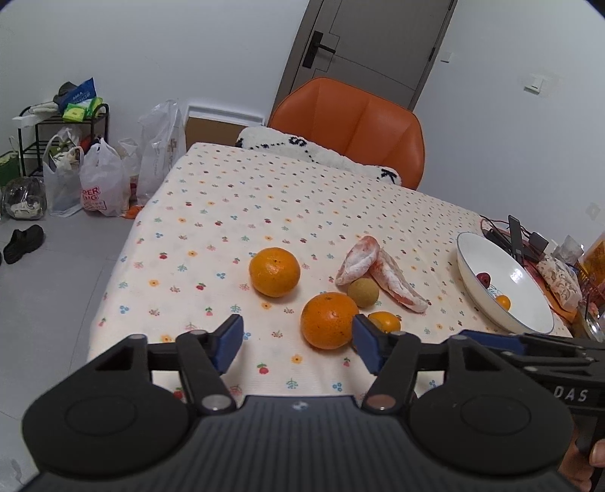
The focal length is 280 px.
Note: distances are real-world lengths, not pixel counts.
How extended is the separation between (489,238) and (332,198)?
0.408 m

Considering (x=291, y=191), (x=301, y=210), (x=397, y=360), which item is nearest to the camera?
(x=397, y=360)

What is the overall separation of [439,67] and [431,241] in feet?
5.477

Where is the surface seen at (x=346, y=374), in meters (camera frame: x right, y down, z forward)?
(0.034, 0.087, 0.189)

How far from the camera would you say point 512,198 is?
96.4 cm

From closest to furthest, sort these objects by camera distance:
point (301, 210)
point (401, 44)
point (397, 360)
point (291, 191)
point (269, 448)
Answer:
point (269, 448) < point (397, 360) < point (301, 210) < point (291, 191) < point (401, 44)

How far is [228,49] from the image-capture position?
1231 millimetres

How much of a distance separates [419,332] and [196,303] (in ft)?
0.660

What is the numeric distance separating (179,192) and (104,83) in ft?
5.312

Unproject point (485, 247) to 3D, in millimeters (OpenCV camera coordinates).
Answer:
(311, -11, 398)

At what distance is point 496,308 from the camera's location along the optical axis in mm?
264

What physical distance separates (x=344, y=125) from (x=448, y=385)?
878mm

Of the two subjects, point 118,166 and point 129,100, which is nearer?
point 118,166

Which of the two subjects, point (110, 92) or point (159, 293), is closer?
point (159, 293)

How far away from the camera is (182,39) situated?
3.673 ft

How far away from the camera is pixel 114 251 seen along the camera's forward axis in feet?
3.627

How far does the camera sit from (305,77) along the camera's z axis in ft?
4.650

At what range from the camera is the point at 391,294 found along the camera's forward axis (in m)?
0.266

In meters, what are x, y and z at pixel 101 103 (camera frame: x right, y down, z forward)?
(-1.121, -0.852, 1.131)

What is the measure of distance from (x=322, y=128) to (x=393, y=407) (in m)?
0.870

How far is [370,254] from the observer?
26.0 cm

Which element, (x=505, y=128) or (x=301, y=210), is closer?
(x=301, y=210)

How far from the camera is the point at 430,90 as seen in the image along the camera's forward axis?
1.459 meters
